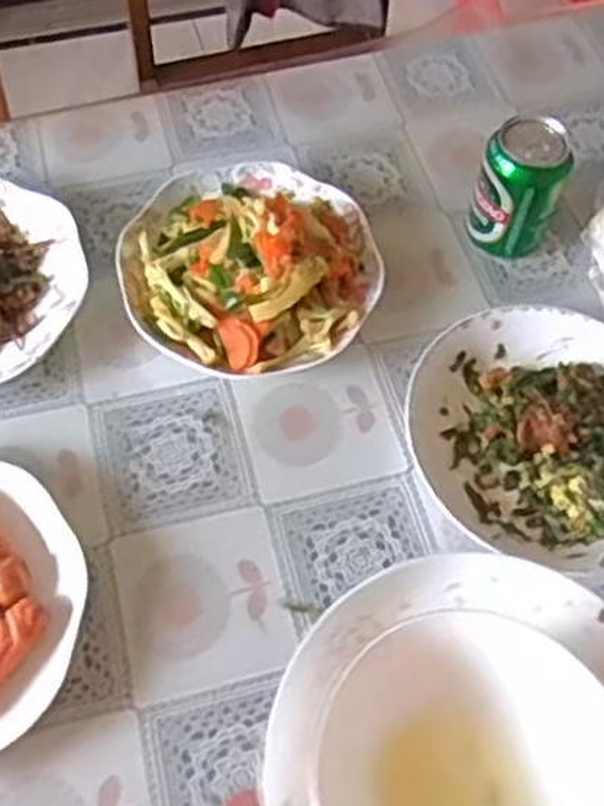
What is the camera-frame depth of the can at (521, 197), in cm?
75.1
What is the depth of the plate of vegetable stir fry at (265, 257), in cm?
73.6
